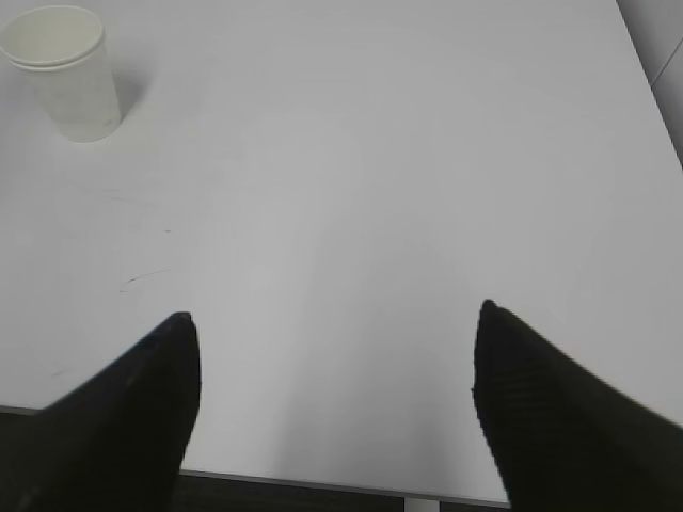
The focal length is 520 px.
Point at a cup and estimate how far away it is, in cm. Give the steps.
Pixel: (67, 72)
Endpoints: (36, 95), (105, 44)
Span in pixels = √((105 − 36)² + (95 − 44)²) = 86 px
Physical span ≈ 6.5 cm
Depth = focal length × physical span / span in pixels = 520 × 6.5 / 86 = 39.3 cm
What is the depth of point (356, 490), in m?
0.31
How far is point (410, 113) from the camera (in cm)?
48.9
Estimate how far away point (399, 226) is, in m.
0.42
